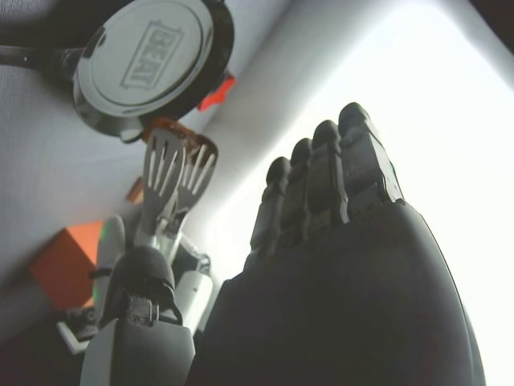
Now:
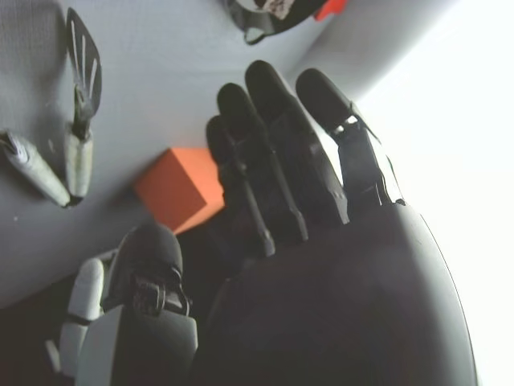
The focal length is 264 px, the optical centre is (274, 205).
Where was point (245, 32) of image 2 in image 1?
[118, 135]
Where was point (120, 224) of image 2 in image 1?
[21, 303]
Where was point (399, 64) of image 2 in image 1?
[283, 140]
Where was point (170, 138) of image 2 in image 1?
[63, 219]
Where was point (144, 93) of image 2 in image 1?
[18, 191]
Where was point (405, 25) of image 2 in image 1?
[281, 110]
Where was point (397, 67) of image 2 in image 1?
[281, 143]
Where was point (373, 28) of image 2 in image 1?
[257, 111]
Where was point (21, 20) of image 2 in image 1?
out of view
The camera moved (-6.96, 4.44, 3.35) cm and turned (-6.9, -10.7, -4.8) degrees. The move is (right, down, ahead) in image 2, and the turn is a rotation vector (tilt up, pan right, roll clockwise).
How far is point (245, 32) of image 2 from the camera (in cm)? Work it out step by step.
Match in image 1: (118, 135)
Lens distortion: small
Without the rotation = (118, 135) rotated by (6.9, 10.7, 4.8) degrees = (181, 97)
Parallax in y = 97 - 32 = 65 px
Pixels from centre = 97 - 205 = -108 px
Depth = (focal length * move down - pixels from centre * move ahead) / parallax = (264 * 4.44 - (-108) * 3.35) / 65 = (1172.16 - (-361.8)) / 65 = 1533.96 / 65 = 23.6 cm
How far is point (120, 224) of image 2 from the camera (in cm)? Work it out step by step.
Match in image 1: (21, 303)
Lens distortion: too large to triangulate
Depth by eye ≈ 55.8 cm
